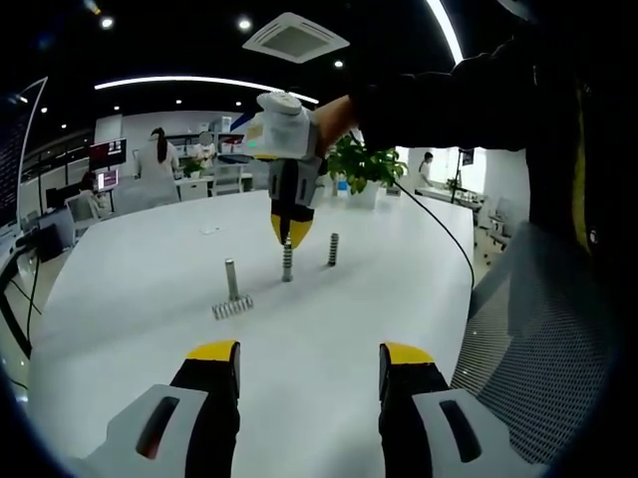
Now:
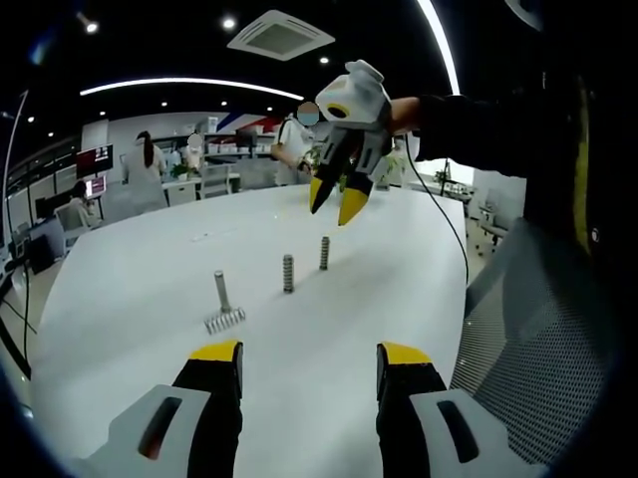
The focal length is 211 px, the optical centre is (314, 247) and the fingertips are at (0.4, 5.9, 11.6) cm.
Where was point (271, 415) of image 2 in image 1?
[270, 412]
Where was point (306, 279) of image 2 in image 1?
[314, 273]
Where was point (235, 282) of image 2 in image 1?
[244, 272]
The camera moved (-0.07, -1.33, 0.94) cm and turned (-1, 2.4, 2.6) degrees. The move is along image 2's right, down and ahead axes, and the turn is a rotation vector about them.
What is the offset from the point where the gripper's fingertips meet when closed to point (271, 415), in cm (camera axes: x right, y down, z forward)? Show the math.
Match in image 1: (270, 412)
Lens distortion: too large to triangulate
Depth: about 13.1 cm
Right of the camera: about -3.5 cm
Down from the camera: about 14.0 cm
Offset = (right, down, depth) - fingertips = (-3.5, 14.0, 13.1) - (0.4, 5.9, 11.6) = (-3.9, 8.1, 1.5) cm
Between the fingers? no
